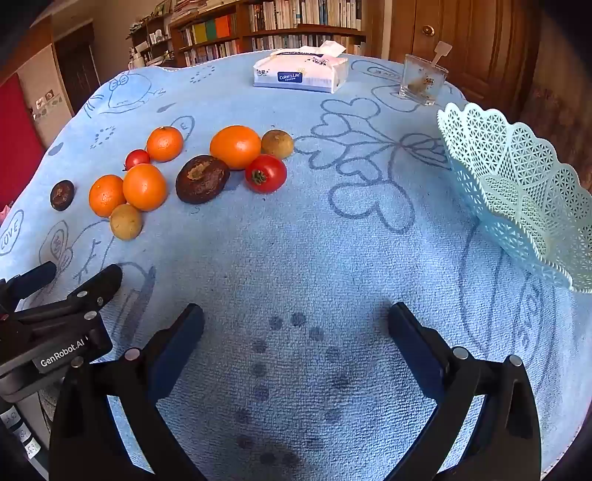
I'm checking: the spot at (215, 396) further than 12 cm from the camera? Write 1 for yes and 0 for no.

0

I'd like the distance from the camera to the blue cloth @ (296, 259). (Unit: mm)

127 mm

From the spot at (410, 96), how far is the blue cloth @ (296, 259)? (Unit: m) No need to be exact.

0.33 m

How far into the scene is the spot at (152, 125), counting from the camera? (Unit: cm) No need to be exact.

24 cm

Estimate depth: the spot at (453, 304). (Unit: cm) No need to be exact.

10 cm

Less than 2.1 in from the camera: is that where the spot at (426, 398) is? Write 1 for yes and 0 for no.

0

